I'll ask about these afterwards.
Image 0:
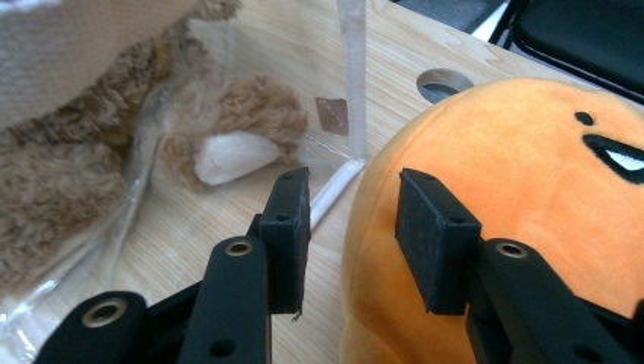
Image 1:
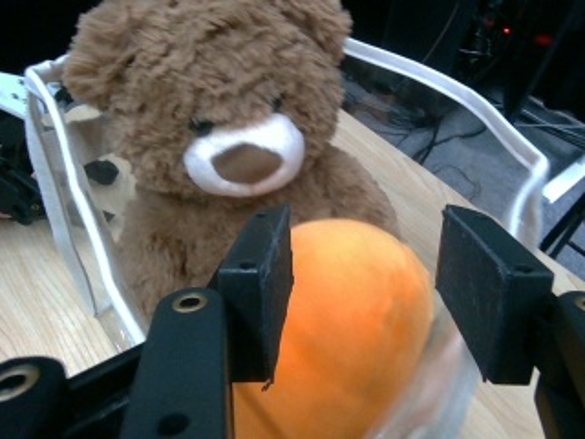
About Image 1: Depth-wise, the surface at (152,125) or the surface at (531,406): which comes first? the surface at (152,125)
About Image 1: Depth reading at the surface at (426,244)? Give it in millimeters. 415 millimeters
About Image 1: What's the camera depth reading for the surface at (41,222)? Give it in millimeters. 397 millimeters
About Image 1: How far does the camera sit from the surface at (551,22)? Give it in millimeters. 1491 millimeters
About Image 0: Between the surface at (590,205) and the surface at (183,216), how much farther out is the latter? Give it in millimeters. 91 millimeters
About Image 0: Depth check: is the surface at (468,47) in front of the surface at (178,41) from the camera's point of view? no
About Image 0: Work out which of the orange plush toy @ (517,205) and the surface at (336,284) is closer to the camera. the orange plush toy @ (517,205)
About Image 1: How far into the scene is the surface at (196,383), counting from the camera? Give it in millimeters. 53 millimeters
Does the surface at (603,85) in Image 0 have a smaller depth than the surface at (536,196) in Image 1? no
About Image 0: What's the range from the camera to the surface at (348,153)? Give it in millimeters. 230 millimeters
